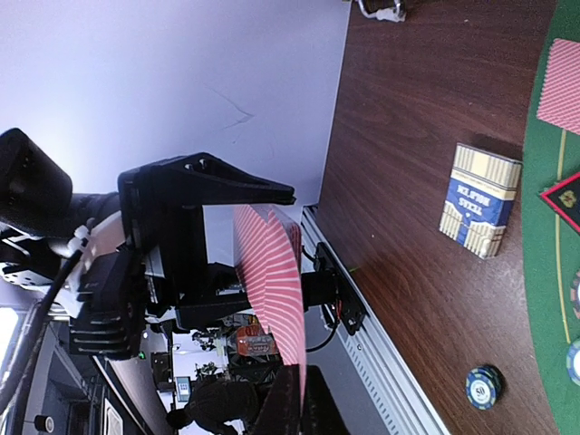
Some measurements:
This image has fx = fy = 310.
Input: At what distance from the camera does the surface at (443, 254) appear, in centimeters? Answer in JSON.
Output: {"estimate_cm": 31.0}
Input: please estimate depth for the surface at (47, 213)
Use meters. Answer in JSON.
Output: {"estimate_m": 0.156}
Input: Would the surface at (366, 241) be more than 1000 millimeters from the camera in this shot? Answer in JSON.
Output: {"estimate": false}
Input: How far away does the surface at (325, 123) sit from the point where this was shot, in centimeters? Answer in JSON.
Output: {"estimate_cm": 60.5}
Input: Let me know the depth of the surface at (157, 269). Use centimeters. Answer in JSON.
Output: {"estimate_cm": 17.3}
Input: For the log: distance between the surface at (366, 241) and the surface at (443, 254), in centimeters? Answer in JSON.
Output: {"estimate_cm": 16.5}
